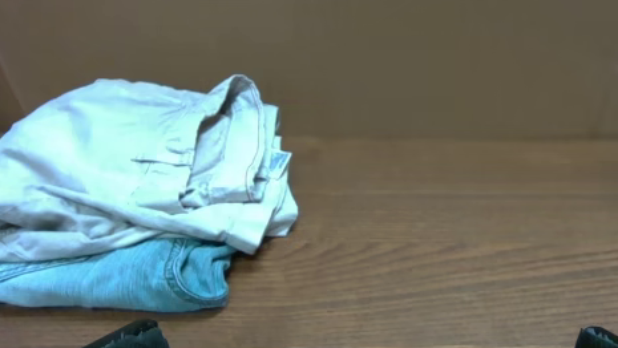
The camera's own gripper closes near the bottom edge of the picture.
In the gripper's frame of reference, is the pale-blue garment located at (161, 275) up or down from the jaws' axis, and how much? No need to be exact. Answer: 12 cm down
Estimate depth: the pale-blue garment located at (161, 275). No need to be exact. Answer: 30 cm
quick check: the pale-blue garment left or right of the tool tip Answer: left
